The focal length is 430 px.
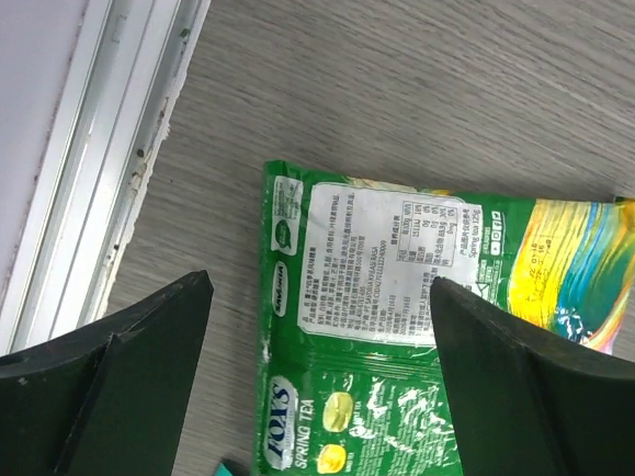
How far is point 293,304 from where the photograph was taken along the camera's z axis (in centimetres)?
16.3

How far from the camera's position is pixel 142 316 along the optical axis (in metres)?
0.102

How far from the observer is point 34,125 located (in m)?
0.207

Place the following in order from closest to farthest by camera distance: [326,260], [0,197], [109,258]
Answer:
[326,260], [109,258], [0,197]

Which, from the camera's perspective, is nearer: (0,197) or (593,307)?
(593,307)

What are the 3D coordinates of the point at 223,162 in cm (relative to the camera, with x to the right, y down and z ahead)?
(-3.7, -3.0, 17.1)

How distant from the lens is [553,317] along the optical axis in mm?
160

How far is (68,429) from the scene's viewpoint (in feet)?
0.226

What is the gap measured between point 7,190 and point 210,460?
163mm

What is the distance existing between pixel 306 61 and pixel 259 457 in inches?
6.41

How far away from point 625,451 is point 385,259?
103 mm

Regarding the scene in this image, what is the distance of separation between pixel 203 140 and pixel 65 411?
121mm

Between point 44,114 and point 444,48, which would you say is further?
point 44,114

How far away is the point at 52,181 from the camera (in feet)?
0.700

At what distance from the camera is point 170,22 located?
174 millimetres

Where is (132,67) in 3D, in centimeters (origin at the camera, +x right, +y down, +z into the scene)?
(-7.8, -7.2, 18.0)

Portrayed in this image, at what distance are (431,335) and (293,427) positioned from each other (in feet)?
0.221

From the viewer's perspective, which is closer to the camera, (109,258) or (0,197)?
(109,258)

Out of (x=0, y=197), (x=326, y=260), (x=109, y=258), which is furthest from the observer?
(x=0, y=197)

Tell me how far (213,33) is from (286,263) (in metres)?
0.090

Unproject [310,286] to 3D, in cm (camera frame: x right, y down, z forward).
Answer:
(-0.2, 1.8, 16.1)

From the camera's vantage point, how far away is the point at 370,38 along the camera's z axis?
0.161 metres

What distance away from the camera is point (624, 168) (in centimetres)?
17.4
